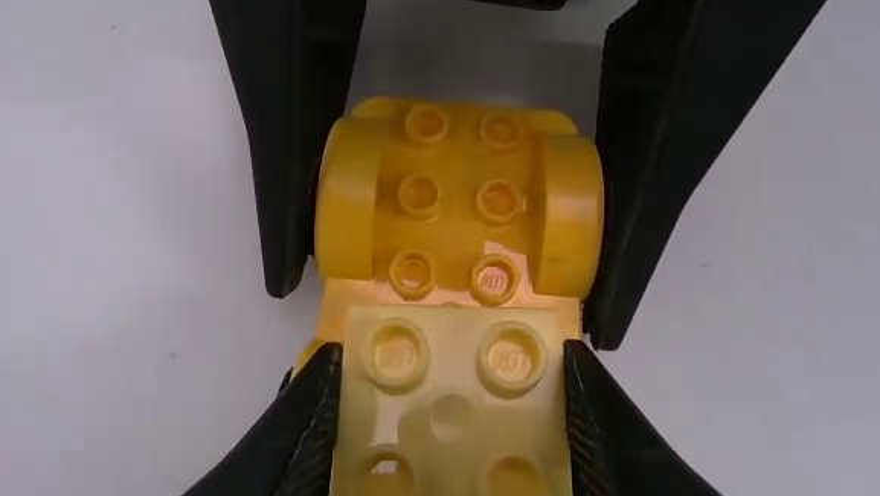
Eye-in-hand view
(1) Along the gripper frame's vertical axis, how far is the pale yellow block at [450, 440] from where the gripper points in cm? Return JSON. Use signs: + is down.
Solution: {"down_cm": 0.3}
